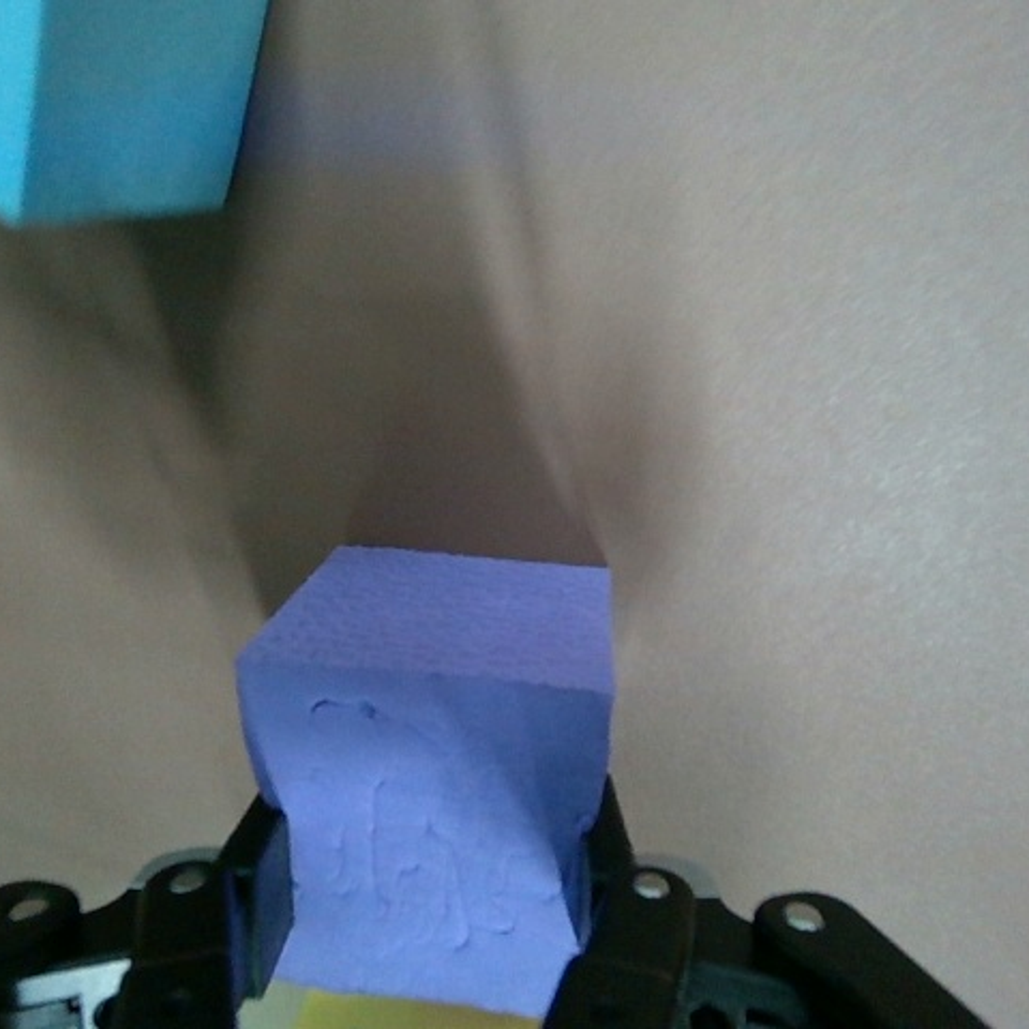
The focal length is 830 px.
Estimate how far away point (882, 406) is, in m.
0.152
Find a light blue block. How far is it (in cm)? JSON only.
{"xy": [22, 108], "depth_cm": 9.8}
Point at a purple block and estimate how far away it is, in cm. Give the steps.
Pixel: (427, 695)
Opposite edges: (253, 762), (598, 795)
Span in pixels = √((598 - 253)² + (795 - 762)²) = 347 px
Actual span ≈ 5.5 cm
Distance = focal length × actual span / span in pixels = 830 × 5.5 / 347 = 13.2 cm
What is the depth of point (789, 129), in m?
0.137
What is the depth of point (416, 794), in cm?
13.0
